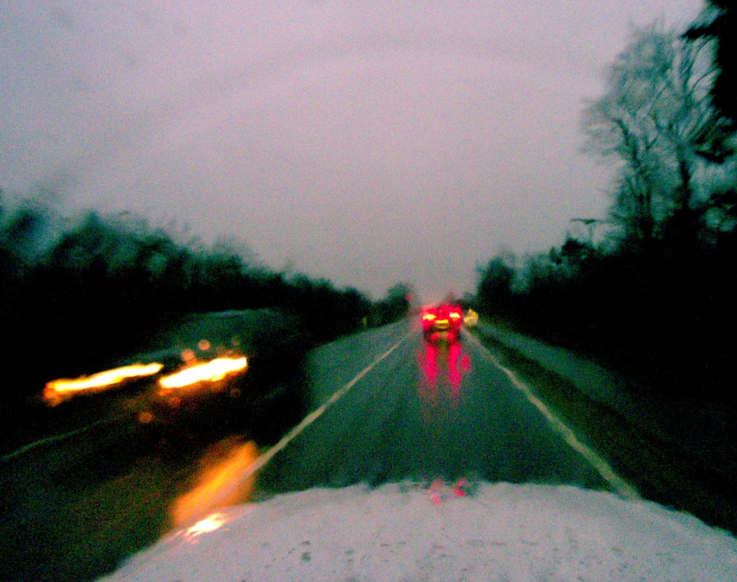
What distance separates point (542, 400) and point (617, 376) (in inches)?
169

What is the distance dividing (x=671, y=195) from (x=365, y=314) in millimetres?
23341

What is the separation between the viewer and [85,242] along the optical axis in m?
27.4

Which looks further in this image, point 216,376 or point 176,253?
point 176,253

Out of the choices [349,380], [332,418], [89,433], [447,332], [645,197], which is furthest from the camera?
[645,197]

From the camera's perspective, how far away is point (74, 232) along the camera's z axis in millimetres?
25748

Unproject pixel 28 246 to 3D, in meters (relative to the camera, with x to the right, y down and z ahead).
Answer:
(-15.76, -1.99, 25.07)

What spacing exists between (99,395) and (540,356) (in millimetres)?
13423

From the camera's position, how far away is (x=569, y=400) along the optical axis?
7.38 meters

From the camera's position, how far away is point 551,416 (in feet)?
20.3

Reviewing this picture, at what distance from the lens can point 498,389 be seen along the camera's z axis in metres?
8.25

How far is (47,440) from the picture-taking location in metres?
6.92

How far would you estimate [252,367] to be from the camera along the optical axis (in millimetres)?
7716

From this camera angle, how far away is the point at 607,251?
136ft

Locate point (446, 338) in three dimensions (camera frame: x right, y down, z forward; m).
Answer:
(3.72, 2.20, 21.36)

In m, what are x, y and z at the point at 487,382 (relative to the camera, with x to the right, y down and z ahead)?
(2.37, 1.78, 8.91)

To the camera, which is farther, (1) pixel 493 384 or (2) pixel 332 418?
(1) pixel 493 384

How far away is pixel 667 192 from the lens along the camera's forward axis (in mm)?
28271

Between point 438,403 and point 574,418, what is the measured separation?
2069 millimetres

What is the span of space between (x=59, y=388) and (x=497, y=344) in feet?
48.1

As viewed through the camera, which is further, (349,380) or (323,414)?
(349,380)

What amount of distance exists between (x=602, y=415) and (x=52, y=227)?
94.0 feet

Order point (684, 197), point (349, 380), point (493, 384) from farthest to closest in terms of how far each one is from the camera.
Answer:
point (684, 197) > point (349, 380) > point (493, 384)
